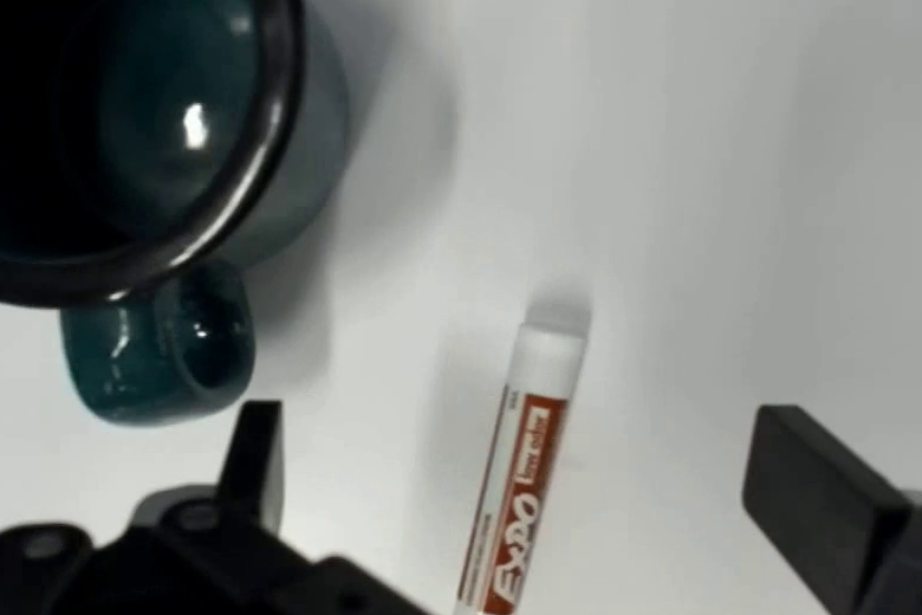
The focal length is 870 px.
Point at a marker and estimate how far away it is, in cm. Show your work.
Location: (521, 485)
Edges: (490, 455), (552, 471)
Size in the image = √((552 - 490)² + (471 - 455)²) = 64 px
Actual size ≈ 1.8 cm
Depth = focal length × actual size / size in the image = 870 × 1.8 / 64 = 24.5 cm
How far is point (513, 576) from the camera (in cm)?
24.4
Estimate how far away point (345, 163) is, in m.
0.254
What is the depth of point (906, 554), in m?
0.101
